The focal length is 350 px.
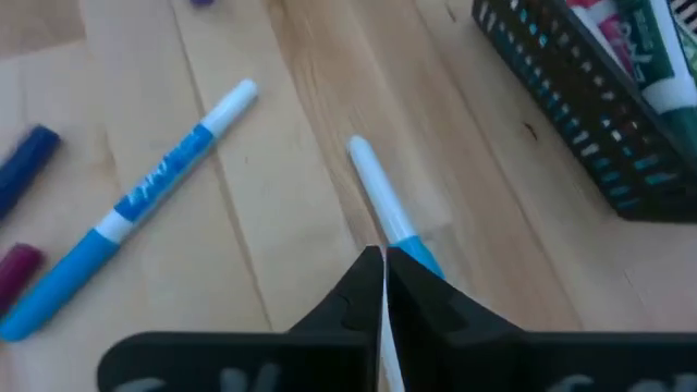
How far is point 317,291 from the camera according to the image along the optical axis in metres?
0.15

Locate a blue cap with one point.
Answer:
[418, 253]

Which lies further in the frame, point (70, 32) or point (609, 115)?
point (70, 32)

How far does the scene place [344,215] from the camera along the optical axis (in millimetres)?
156

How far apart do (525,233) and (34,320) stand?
0.20 m

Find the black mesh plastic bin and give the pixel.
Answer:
[588,109]

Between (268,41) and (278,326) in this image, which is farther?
(268,41)

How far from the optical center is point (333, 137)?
0.17 metres

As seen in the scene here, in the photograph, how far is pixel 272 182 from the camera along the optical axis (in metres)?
0.16

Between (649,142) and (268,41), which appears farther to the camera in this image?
(268,41)

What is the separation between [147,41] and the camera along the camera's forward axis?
0.17 meters

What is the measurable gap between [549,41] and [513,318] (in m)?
0.12

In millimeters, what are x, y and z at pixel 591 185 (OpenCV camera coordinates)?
(115, -6, 167)

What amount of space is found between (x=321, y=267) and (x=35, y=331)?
11.3cm

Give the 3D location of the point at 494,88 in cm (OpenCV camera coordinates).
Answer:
(7.4, -5.5, 17.8)

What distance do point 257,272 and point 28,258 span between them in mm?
89

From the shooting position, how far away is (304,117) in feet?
0.55

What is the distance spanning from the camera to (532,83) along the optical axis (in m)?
0.17

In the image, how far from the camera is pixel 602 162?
0.490 ft
